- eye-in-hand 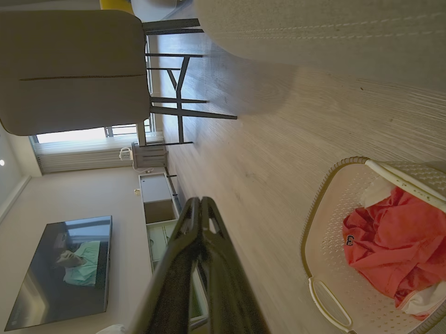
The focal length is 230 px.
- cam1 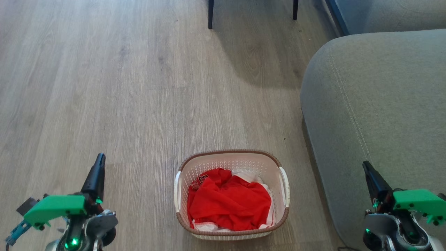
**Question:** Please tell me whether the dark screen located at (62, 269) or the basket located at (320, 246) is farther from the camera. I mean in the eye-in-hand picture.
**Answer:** dark screen

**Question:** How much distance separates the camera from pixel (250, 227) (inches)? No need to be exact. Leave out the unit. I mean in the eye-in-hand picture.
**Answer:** 44

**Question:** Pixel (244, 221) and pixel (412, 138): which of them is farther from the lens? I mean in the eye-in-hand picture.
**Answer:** pixel (244, 221)

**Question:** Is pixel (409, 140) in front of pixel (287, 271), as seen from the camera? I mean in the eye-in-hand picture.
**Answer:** yep

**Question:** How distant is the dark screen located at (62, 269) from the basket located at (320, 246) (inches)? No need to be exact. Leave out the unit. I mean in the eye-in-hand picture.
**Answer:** 96

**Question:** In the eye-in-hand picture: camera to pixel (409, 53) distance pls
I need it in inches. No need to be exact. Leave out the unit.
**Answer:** 6

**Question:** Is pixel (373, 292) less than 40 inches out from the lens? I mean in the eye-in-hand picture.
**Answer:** yep

